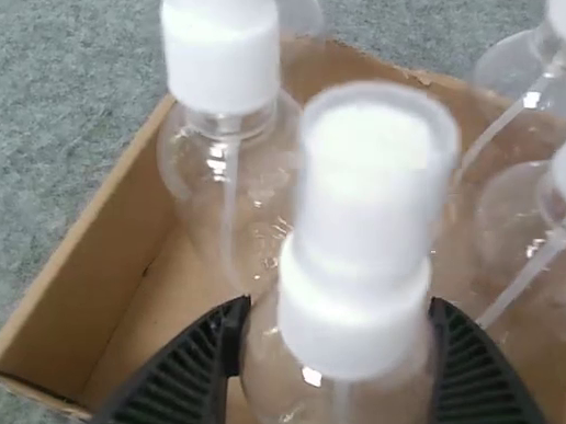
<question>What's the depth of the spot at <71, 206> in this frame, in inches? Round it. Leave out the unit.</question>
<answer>9</answer>
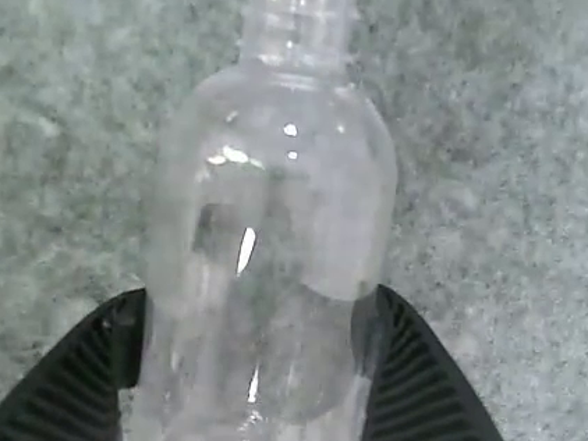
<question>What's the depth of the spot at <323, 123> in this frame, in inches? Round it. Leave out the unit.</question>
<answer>5</answer>
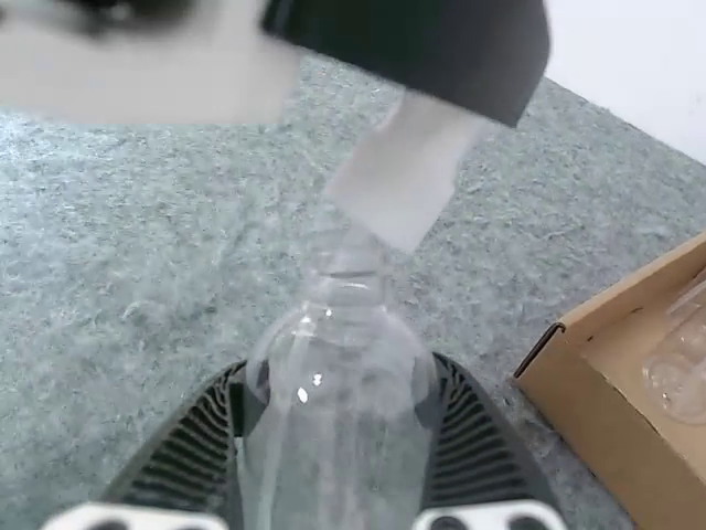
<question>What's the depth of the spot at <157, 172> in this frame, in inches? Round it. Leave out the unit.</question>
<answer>11</answer>
